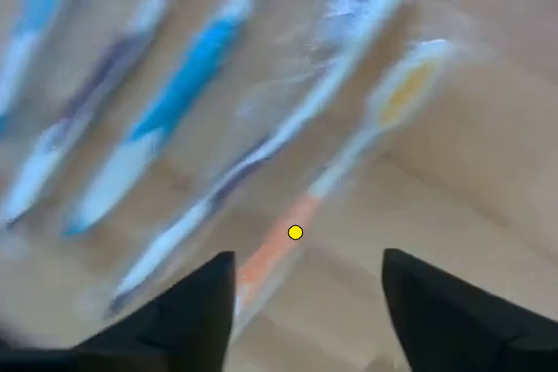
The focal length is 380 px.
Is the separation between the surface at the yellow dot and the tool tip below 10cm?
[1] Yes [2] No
[1] Yes
